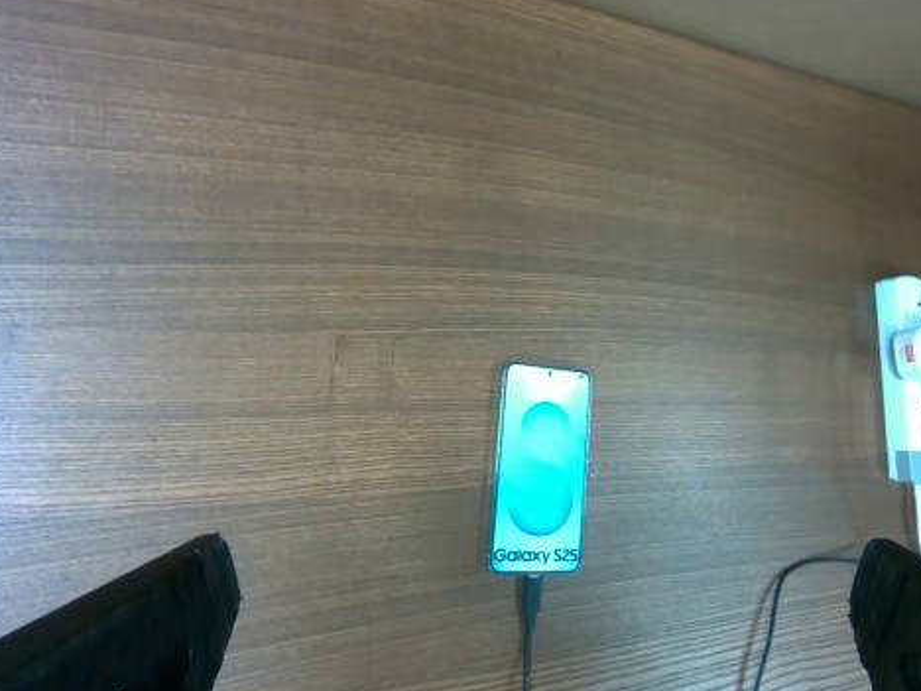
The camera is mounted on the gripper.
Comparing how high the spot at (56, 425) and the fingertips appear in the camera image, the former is higher.
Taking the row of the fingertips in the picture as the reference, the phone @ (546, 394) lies above it.
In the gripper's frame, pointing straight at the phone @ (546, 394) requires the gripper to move down.
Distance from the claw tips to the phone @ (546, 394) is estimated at 36.7 cm.
